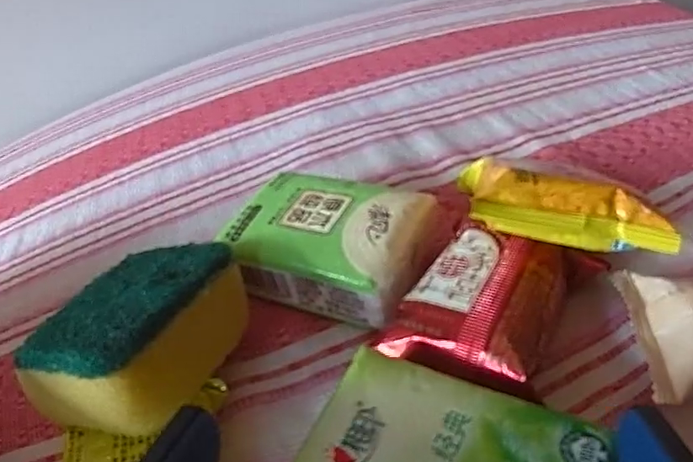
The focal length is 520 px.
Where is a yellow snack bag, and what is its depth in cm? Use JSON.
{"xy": [566, 207], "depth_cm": 13.8}
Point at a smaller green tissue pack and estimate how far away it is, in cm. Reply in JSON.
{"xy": [338, 253], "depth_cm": 15.6}
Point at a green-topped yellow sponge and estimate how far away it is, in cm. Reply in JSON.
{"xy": [136, 337], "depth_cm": 10.9}
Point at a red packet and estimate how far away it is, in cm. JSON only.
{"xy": [486, 308], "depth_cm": 13.9}
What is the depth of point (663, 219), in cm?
13.6
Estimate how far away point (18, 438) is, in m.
0.138
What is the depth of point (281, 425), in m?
0.142
